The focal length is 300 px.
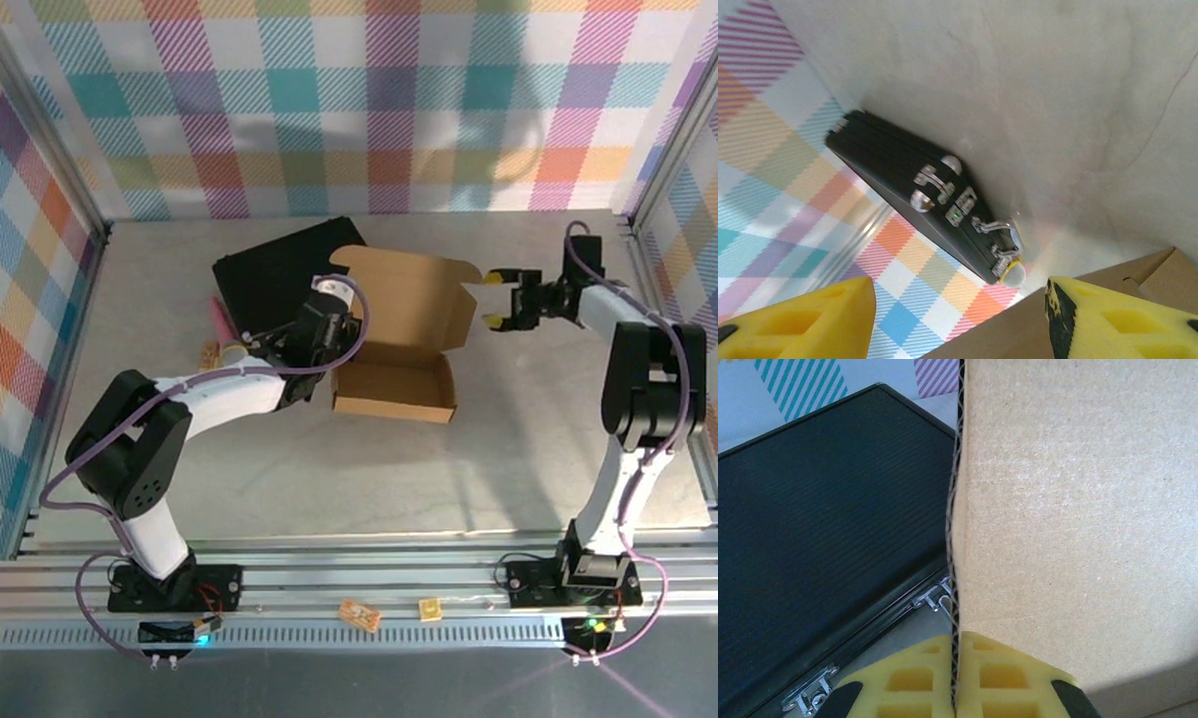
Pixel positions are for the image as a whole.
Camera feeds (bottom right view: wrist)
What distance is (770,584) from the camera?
0.17 meters

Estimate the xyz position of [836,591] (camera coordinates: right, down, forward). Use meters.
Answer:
(-0.067, 0.030, 0.168)

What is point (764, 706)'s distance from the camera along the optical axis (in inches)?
6.12

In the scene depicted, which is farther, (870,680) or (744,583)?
(744,583)

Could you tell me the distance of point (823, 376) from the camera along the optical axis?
1.136 ft

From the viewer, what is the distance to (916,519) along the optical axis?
194mm

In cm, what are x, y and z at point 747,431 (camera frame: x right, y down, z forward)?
(-26.2, -13.8, 37.0)

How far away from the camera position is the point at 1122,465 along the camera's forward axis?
109 millimetres

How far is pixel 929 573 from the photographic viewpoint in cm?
18.9

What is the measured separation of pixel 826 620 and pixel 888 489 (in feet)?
0.32

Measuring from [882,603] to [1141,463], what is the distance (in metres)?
0.15

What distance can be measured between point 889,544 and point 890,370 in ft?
0.92

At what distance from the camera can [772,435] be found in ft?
0.83

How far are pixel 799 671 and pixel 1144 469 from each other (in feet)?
0.63

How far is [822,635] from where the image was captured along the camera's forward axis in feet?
0.52

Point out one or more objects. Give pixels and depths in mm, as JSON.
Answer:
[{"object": "case", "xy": [816, 546], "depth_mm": 186}]

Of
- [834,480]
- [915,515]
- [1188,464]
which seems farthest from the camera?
[834,480]

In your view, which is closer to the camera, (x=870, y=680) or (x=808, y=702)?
(x=870, y=680)
